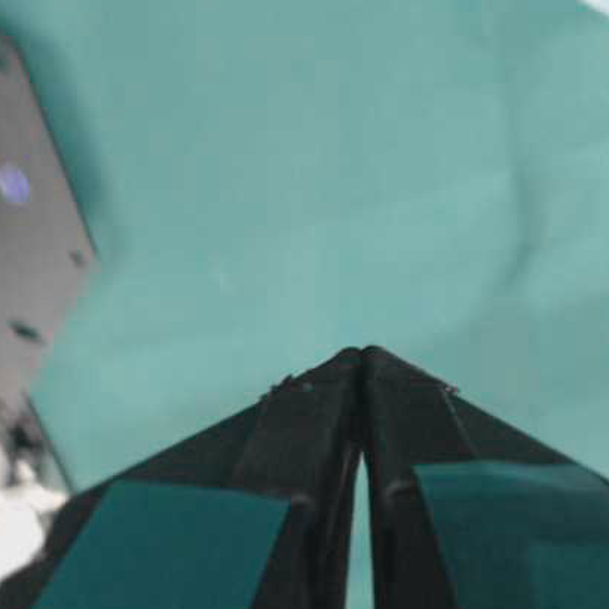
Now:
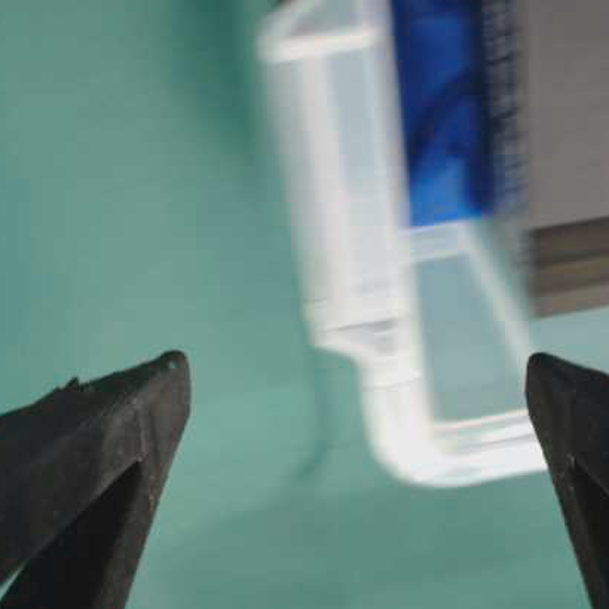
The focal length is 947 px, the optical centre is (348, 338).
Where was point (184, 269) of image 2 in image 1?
[395, 41]
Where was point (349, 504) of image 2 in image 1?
[551, 314]
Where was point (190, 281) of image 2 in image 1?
[400, 55]
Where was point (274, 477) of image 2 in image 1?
[475, 286]
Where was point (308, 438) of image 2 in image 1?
[512, 238]
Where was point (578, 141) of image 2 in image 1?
out of view
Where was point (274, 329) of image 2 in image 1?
[484, 108]
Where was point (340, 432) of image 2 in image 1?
[546, 229]
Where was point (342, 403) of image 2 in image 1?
[549, 193]
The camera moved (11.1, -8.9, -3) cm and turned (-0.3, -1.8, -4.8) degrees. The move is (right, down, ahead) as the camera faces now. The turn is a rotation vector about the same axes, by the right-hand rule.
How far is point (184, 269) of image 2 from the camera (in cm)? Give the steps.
Same point in image 1: (395, 41)
Lens distortion: small
Without the rotation = (395, 41) rotated by (0.3, 1.8, 4.8) degrees = (450, 41)
Parallax in x = 450 - 184 = 266 px
Pixels from centre = 450 - 348 = 102 px
Depth = (focal length * move right - pixels from centre * move ahead) / parallax = (947 * 11.1 - 102 * (-3)) / 266 = (10511.7 - (-306)) / 266 = 10817.7 / 266 = 40.7 cm
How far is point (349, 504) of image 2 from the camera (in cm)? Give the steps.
Same point in image 1: (551, 314)
Lens distortion: small
Without the rotation = (551, 314) rotated by (0.3, 1.8, 4.8) degrees = (584, 327)
Parallax in x = 584 - 349 = 235 px
Pixels from centre = 584 - 348 = 236 px
Depth = (focal length * move right - pixels from centre * move ahead) / parallax = (947 * 11.1 - 236 * (-3)) / 235 = (10511.7 - (-708)) / 235 = 11219.7 / 235 = 47.7 cm
